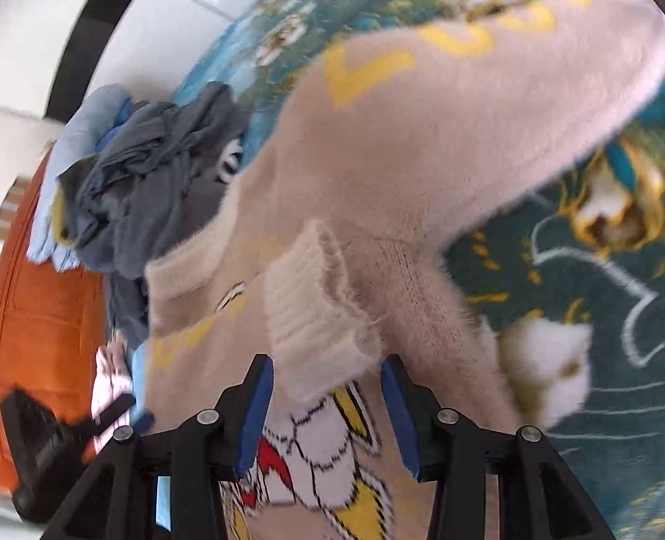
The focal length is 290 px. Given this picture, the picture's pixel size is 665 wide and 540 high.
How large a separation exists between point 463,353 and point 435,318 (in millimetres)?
21

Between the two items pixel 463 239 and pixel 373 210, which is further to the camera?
pixel 373 210

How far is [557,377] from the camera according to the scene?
8.8 centimetres

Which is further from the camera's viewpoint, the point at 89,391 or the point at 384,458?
the point at 89,391

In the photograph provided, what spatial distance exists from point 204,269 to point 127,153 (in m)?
0.227

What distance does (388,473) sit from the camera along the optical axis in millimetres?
113

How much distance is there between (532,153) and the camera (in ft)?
0.356

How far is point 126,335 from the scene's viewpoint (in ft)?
1.501

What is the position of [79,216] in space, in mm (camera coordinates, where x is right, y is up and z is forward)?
(-359, 84, 293)

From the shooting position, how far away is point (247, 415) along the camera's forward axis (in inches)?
3.04

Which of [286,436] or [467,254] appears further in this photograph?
[286,436]

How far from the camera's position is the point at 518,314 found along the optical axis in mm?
108

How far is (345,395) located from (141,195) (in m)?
0.361

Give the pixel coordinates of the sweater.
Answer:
(398, 151)

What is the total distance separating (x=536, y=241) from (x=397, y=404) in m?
0.094

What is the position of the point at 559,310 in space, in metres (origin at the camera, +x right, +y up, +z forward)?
(0.097, -0.015, 0.095)

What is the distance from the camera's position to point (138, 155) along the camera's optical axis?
11.99 inches

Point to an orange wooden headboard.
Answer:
(42, 293)

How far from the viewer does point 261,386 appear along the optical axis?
96 millimetres
